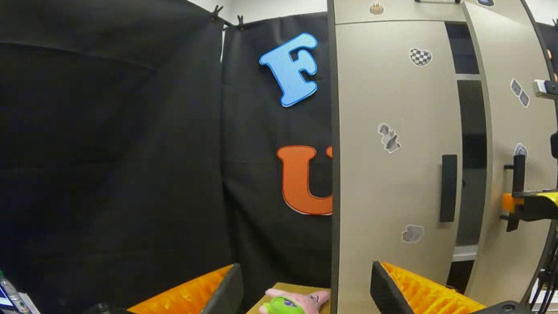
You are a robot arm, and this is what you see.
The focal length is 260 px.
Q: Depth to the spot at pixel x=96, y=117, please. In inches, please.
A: The camera is 23.9 in from the spot at pixel x=96, y=117.
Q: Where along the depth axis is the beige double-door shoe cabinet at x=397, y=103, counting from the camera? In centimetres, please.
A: I'd estimate 44.7 cm.
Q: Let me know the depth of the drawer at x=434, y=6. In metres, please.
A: About 0.407 m from the camera.
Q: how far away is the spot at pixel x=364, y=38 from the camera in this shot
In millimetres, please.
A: Depth: 467 mm.
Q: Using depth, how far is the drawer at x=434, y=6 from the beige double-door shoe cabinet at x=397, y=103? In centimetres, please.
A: It's about 28.9 cm.
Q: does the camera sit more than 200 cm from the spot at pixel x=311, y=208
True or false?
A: false
